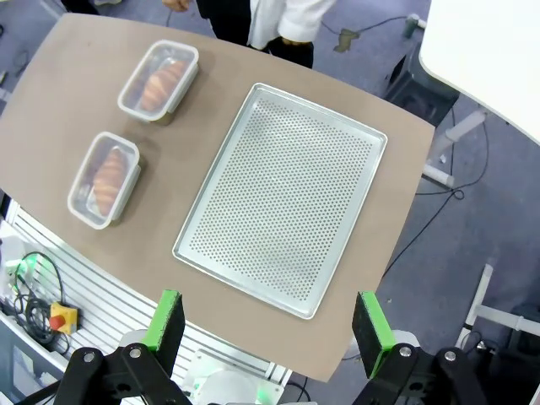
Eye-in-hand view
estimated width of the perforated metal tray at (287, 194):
30.8 cm
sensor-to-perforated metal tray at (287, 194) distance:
60.3 cm
